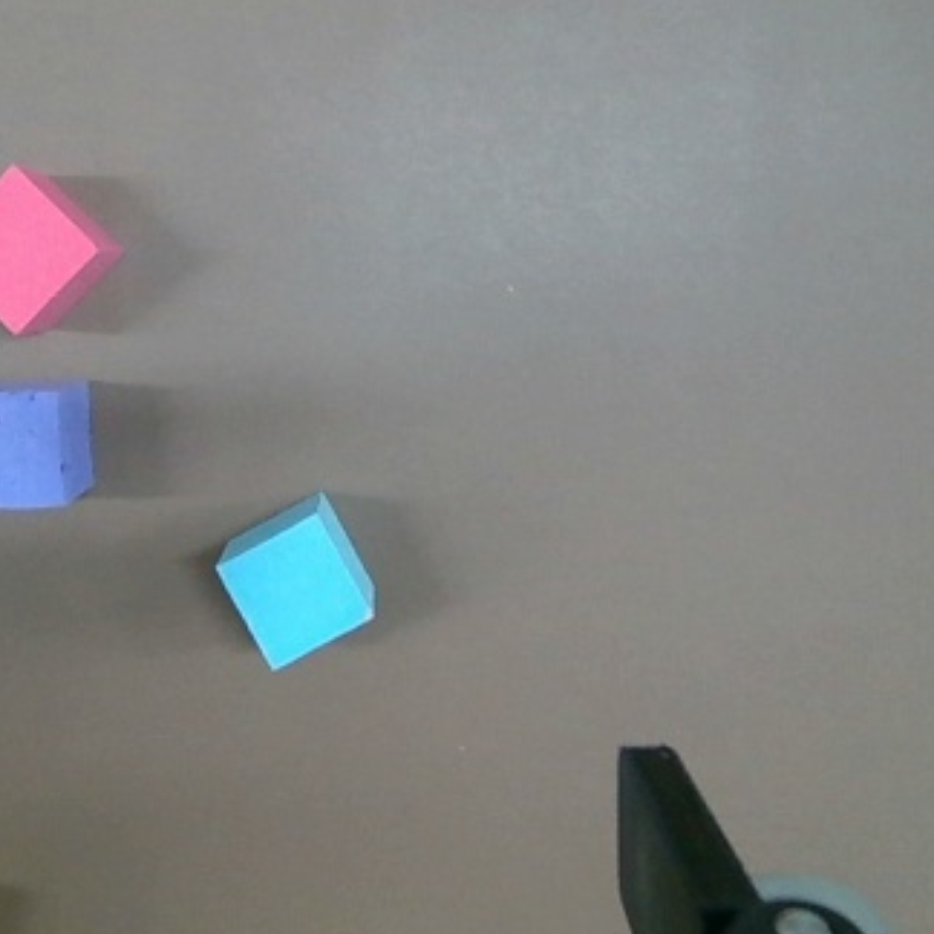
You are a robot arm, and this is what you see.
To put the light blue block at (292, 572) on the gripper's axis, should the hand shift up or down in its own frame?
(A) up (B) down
B
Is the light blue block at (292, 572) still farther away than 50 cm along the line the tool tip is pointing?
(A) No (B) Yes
A
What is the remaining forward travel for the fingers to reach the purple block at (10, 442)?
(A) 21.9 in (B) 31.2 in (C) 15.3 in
C
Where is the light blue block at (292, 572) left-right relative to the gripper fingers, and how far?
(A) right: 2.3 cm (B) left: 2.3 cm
B
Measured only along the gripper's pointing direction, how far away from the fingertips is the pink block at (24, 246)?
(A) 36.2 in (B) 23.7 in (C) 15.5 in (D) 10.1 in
C
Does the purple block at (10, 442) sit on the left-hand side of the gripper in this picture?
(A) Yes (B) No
A
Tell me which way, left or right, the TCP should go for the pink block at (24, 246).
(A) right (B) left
B
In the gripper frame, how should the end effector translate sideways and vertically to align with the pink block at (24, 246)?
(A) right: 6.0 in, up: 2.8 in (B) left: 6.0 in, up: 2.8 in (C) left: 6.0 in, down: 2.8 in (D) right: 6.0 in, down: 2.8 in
B
